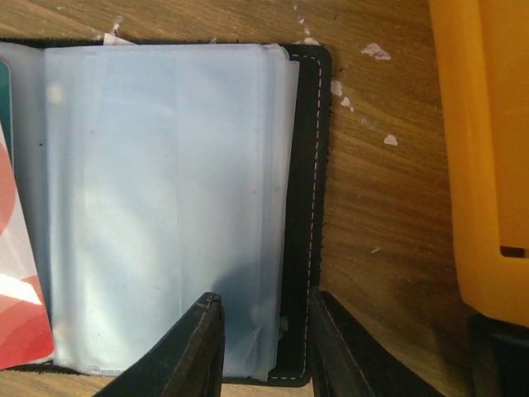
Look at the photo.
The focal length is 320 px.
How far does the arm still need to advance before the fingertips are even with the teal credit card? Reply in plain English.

Approx. 1.9 cm.

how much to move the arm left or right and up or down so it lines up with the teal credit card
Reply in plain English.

About 7.3 cm to the left and 5.2 cm up.

